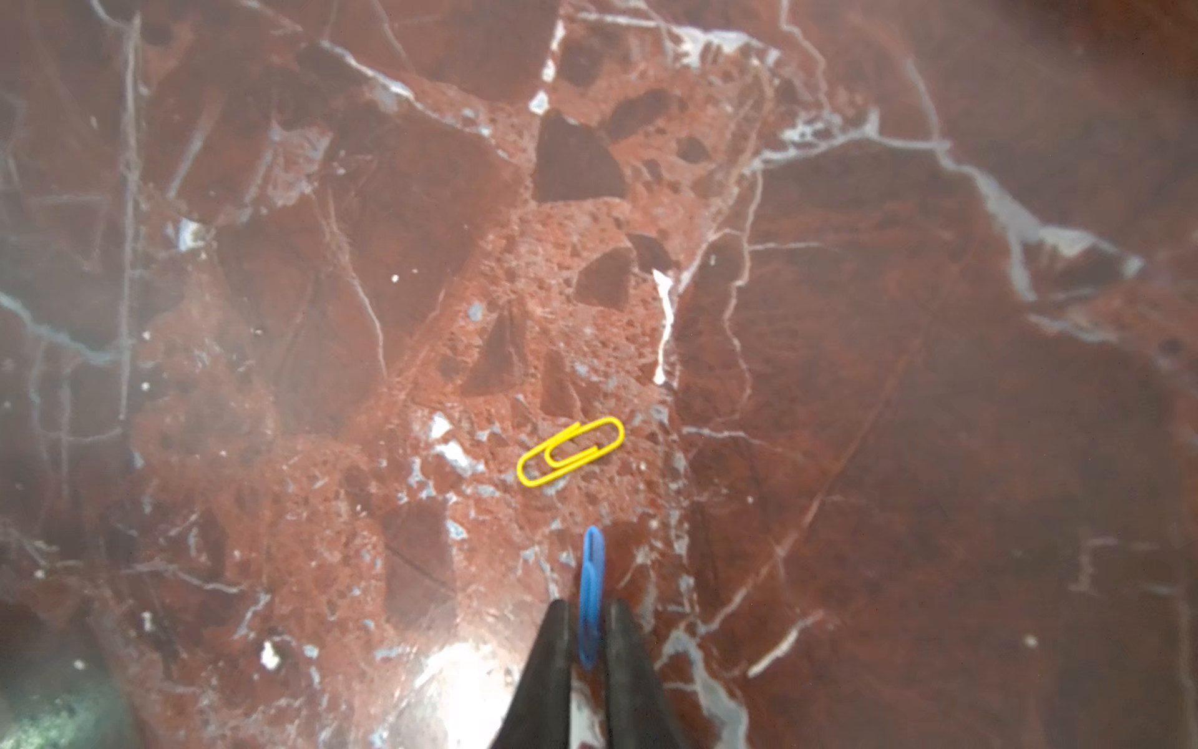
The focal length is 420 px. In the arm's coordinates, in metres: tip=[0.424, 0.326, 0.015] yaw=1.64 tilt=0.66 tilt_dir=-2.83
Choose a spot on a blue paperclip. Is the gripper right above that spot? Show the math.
Blue paperclip: at (592, 577)
Going straight down, the gripper lands at: (590, 613)
Gap right in the picture: about 0.000 m
Gap up in the picture: about 0.007 m
Picture right, in the arm's axes = (cos(yaw), sin(yaw)) = (cos(1.64), sin(1.64)) = (-0.069, 0.998)
Picture up, in the arm's axes = (-sin(yaw), cos(yaw)) = (-0.998, -0.069)
Move = gap right * picture right + gap up * picture up = 0.000 * (-0.069, 0.998) + 0.007 * (-0.998, -0.069) = (-0.007, 0.000) m
Goal = tip + move = (0.424, 0.326) + (-0.007, 0.000) = (0.417, 0.326) m
Length of the move = sqrt((-0.007)^2 + 0.000^2) = 0.007 m
Lined up (within 0.02 m)? 0.007 < 0.02, so yes
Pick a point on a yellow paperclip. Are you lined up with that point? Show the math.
Yellow paperclip: at (569, 452)
Going straight down, the gripper lands at: (590, 613)
Gap right in the picture: about -0.006 m
Gap up in the picture: about 0.034 m
Picture right, in the arm's axes = (cos(yaw), sin(yaw)) = (cos(1.64), sin(1.64)) = (-0.069, 0.998)
Picture up, in the arm's axes = (-sin(yaw), cos(yaw)) = (-0.998, -0.069)
Move = gap right * picture right + gap up * picture up = -0.006 * (-0.069, 0.998) + 0.034 * (-0.998, -0.069) = (-0.034, -0.008) m
Goal = tip + move = (0.424, 0.326) + (-0.034, -0.008) = (0.390, 0.318) m
Length of the move = sqrt((-0.034)^2 + (-0.008)^2) = 0.035 m
Lined up (within 0.02 m)? 0.035 >= 0.02, so no
